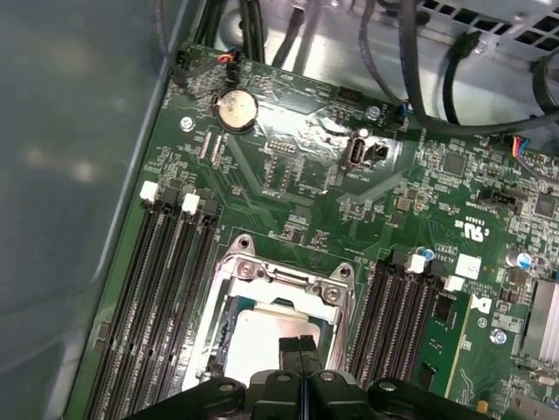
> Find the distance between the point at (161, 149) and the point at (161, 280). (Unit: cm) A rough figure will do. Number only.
7
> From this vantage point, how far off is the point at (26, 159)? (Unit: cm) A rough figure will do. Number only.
10
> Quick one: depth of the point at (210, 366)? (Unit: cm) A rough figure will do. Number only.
18
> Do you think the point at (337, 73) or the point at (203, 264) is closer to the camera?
point at (203, 264)
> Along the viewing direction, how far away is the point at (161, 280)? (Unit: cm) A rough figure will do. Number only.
18
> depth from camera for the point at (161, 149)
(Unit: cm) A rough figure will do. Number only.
18
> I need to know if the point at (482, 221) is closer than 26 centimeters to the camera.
Yes.
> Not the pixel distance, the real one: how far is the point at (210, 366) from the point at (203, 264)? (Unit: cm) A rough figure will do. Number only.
5
